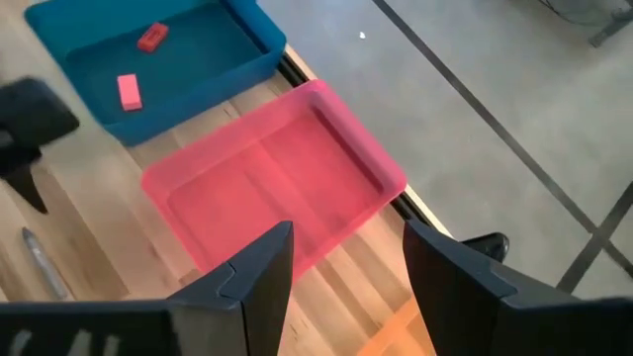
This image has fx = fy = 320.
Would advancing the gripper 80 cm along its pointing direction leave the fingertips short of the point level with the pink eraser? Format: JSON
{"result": false}
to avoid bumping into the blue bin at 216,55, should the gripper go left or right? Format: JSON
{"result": "right"}
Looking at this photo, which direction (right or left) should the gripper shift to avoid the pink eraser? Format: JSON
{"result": "right"}
